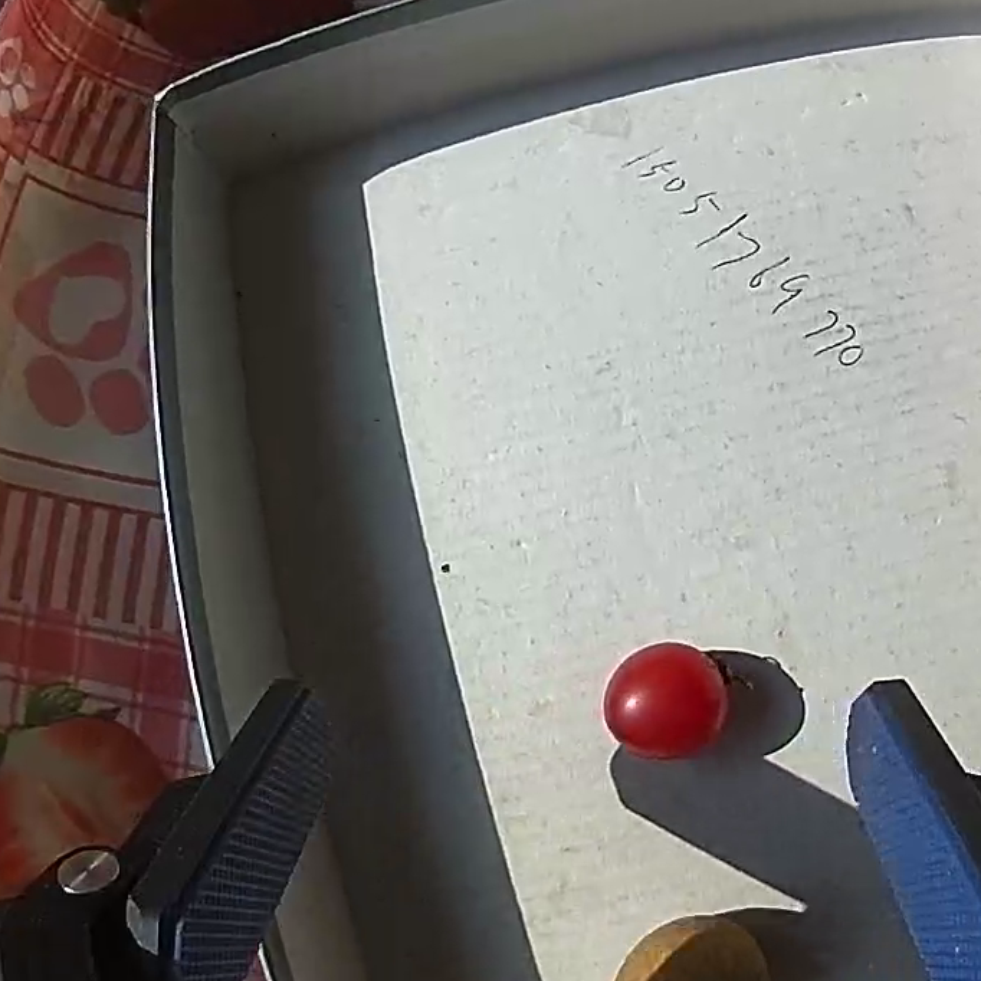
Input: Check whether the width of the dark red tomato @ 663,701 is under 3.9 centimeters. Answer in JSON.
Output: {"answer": true}
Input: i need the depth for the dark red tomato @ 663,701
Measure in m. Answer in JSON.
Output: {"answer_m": 0.141}
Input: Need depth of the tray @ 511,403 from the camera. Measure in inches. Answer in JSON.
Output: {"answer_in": 6.7}
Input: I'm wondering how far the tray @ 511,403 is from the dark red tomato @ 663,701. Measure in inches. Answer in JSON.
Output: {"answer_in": 2.5}
